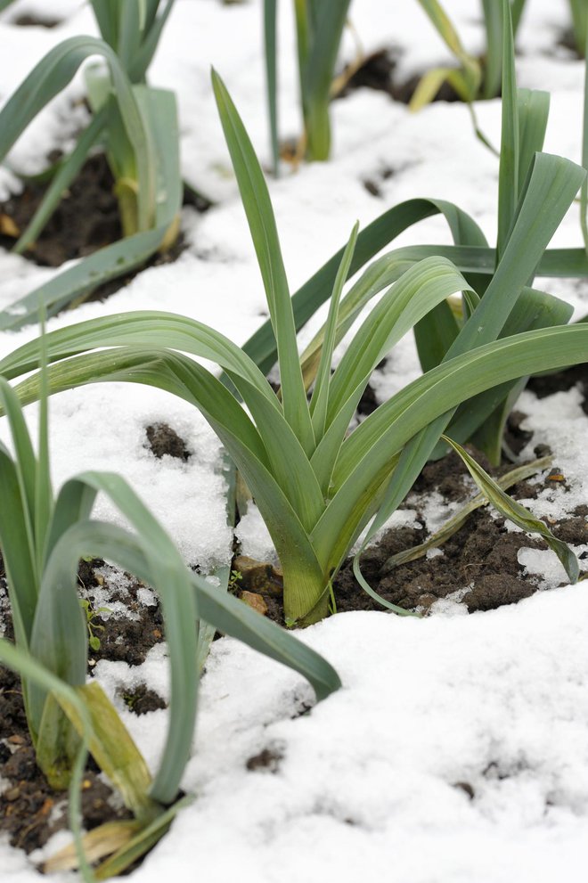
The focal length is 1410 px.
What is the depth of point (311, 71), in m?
1.593
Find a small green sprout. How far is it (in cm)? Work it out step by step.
Location: (92, 623)
Opposite edges: (85, 598), (96, 652)
Size in the image = √((96 − 85)² + (652 − 598)²) = 55 px
Physical size ≈ 4.3 cm
Distance = focal length × physical size ÷ size in the image = 1410 × 4.3 ÷ 55 = 110.2 cm
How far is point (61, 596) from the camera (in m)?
0.906
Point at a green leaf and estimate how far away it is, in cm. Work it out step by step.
Location: (268, 263)
Opposite edges: (215, 73), (308, 450)
Size in the image = √((308 − 215)² + (450 − 73)²) = 388 px
Physical size ≈ 28.9 cm
Distance = focal length × physical size ÷ size in the image = 1410 × 28.9 ÷ 388 = 105.0 cm
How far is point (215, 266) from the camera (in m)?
1.478
